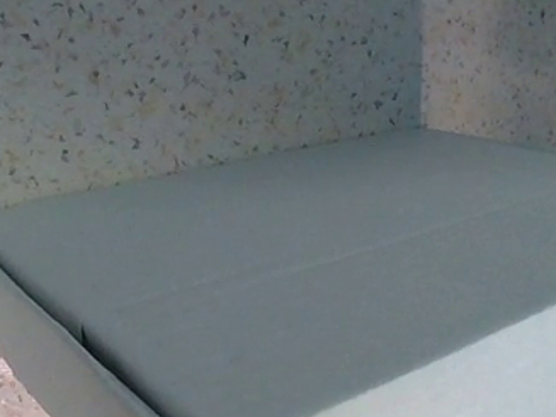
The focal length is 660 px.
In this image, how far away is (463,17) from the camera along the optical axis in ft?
0.982

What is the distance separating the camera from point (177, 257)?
14.7 cm

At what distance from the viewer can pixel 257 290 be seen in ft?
0.428

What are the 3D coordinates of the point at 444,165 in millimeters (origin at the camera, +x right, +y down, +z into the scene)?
(53, -13, 225)

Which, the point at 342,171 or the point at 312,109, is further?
the point at 312,109

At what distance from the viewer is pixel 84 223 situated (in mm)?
170

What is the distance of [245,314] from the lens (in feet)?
0.396

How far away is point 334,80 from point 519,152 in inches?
2.77

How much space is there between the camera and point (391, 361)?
0.107 m

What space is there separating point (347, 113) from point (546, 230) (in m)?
0.116

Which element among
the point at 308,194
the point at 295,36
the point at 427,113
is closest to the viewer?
the point at 308,194

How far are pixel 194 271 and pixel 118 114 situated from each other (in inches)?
3.29

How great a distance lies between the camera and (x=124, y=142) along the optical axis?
208mm

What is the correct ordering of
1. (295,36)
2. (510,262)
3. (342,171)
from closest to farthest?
(510,262) < (342,171) < (295,36)

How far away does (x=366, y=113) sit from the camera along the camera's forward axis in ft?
0.901

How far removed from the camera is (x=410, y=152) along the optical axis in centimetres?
24.5

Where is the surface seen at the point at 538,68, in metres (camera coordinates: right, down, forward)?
(0.123, -0.066, 0.344)

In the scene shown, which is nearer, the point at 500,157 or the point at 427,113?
the point at 500,157

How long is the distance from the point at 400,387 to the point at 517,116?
267 millimetres

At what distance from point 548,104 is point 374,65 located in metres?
0.130

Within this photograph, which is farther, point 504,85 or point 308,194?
point 504,85

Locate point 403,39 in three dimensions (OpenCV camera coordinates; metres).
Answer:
(0.049, -0.066, 0.279)

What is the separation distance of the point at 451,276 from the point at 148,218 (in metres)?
0.078
